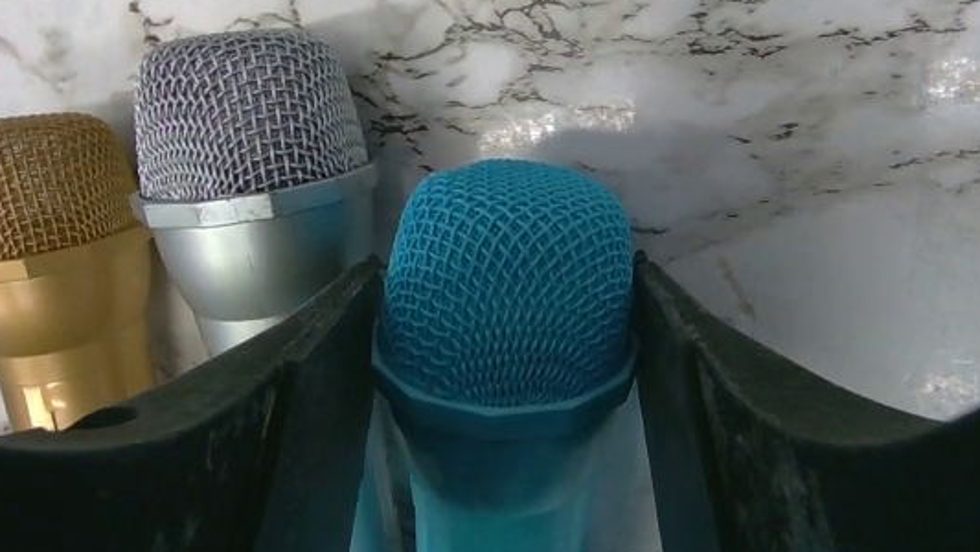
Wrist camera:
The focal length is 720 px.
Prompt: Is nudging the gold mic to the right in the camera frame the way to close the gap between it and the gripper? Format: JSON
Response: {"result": "yes"}

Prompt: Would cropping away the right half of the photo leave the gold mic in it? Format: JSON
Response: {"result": "yes"}

